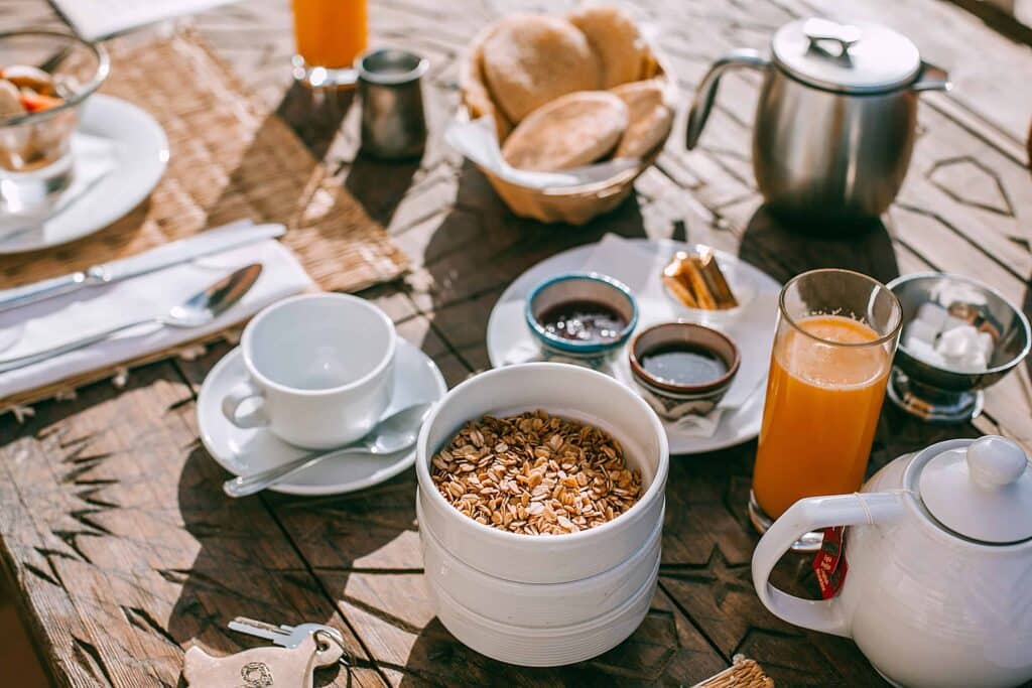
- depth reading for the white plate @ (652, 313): 1037 mm
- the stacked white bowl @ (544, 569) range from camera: 777 mm
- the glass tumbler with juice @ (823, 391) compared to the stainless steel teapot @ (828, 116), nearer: The glass tumbler with juice
